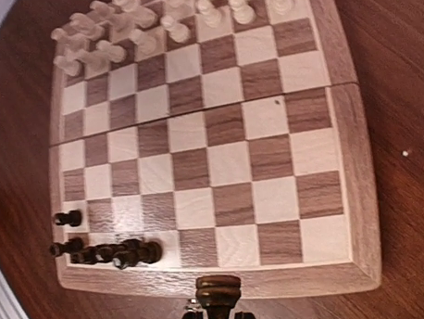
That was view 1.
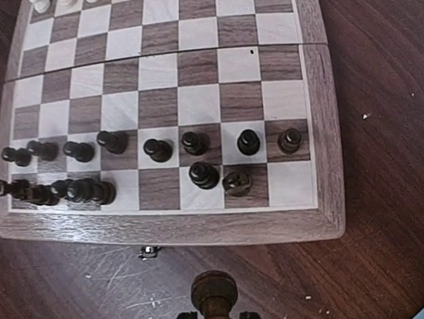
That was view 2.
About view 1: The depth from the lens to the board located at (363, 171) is 192 millimeters.
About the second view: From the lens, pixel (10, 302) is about 247 millimeters away.
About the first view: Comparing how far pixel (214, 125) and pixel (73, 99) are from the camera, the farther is pixel (73, 99).
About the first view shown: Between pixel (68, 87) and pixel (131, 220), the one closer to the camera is pixel (131, 220).
